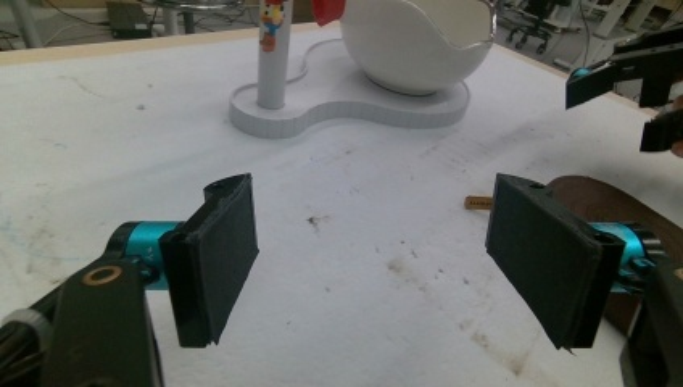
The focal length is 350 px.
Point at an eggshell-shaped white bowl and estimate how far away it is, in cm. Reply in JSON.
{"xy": [418, 42], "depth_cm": 26.0}
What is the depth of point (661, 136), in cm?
21.7
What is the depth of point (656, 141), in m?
0.219
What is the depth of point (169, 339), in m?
0.135
